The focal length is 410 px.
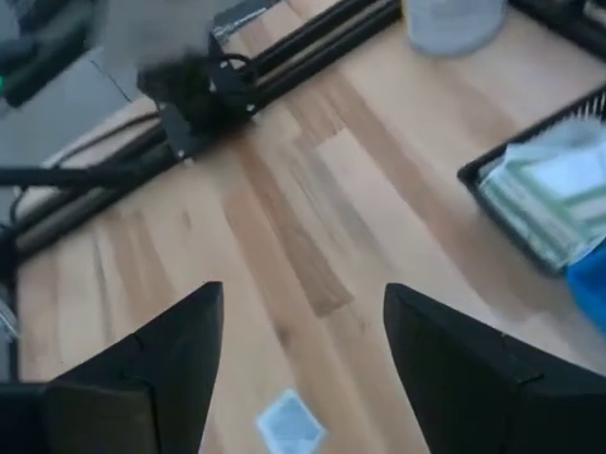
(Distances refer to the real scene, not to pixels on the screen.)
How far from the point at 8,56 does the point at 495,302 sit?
2.761 ft

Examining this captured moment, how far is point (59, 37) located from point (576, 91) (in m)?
0.773

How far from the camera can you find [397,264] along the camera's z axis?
1.284 feet

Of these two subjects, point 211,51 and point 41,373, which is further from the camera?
point 211,51

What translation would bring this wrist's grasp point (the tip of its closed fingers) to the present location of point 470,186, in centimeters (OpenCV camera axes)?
(13.5, -5.2, 23.7)

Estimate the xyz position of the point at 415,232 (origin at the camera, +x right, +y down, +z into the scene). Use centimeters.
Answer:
(10.6, 0.5, 40.0)

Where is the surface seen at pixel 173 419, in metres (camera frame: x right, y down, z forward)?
(-0.022, 0.032, 0.067)

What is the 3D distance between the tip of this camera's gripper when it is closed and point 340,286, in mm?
293

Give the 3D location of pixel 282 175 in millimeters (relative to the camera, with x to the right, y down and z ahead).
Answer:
(-25, -60, 480)

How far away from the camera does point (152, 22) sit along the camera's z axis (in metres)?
0.412

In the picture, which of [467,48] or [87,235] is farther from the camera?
[87,235]

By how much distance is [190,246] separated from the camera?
47.6 cm

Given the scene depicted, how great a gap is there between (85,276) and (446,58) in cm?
51.5

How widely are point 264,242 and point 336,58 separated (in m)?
0.264

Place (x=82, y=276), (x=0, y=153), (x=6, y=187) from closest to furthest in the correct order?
(x=6, y=187), (x=82, y=276), (x=0, y=153)

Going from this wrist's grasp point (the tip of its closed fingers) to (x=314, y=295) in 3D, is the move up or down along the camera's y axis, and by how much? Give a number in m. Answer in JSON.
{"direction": "down", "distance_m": 0.048}

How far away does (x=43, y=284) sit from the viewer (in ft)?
1.722

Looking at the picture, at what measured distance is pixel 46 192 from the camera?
591mm

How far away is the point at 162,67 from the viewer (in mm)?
442

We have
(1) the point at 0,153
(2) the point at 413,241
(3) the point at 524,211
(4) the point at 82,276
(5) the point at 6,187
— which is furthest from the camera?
(1) the point at 0,153

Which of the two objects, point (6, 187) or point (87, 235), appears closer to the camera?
point (6, 187)

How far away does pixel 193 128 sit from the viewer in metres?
0.524

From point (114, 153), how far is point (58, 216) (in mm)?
121

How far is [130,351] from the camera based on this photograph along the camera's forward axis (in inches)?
2.56

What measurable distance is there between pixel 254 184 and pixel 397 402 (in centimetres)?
27.9

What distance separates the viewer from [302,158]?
0.482 m

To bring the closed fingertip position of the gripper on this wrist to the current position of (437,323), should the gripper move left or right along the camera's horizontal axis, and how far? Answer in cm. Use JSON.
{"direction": "right", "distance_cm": 2.6}
